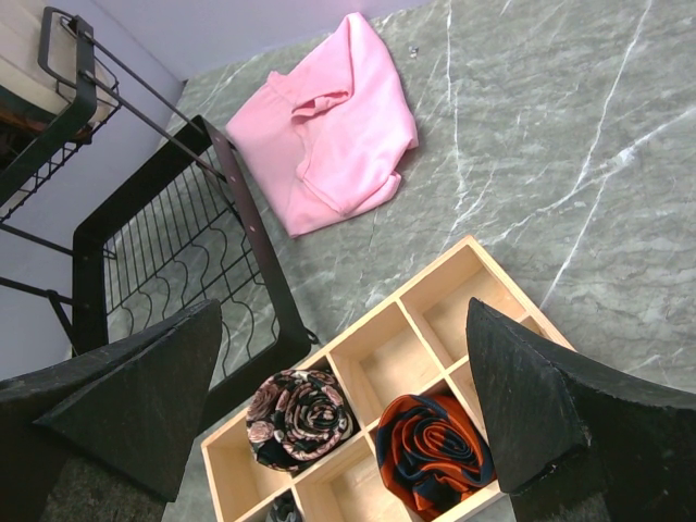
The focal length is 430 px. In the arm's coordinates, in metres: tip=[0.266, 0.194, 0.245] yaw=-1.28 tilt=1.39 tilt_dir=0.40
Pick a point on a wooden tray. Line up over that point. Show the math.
Wooden tray: at (407, 347)
Where the gripper would land: (505, 404)
Gap right in the picture ≈ -0.077 m
Gap up in the picture ≈ 0.056 m
Picture right, in the arm's axes = (cos(yaw), sin(yaw)) = (cos(-1.28), sin(-1.28)) = (0.287, -0.958)
Picture up, in the arm's axes = (-sin(yaw), cos(yaw)) = (0.958, 0.287)
Move = gap right · picture right + gap up · picture up = -0.077 · (0.287, -0.958) + 0.056 · (0.958, 0.287) = (0.032, 0.090) m
New position = tip + move = (0.266, 0.194) + (0.032, 0.090) = (0.298, 0.284) m
Distance to move = √(0.032² + 0.090²) = 0.096 m
Lined up before the move (within 0.02 m)? 0.096 ≥ 0.02, so no
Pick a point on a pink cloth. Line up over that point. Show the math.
Pink cloth: at (322, 136)
Where the gripper would land: (505, 404)
Gap right in the picture ≈ -0.162 m
Gap up in the picture ≈ 0.324 m
Picture right, in the arm's axes = (cos(yaw), sin(yaw)) = (cos(-1.28), sin(-1.28)) = (0.287, -0.958)
Picture up, in the arm's axes = (-sin(yaw), cos(yaw)) = (0.958, 0.287)
Move = gap right · picture right + gap up · picture up = -0.162 · (0.287, -0.958) + 0.324 · (0.958, 0.287) = (0.264, 0.248) m
New position = tip + move = (0.266, 0.194) + (0.264, 0.248) = (0.530, 0.442) m
Distance to move = √(0.264² + 0.248²) = 0.362 m
Lined up before the move (within 0.02 m)? 0.362 ≥ 0.02, so no
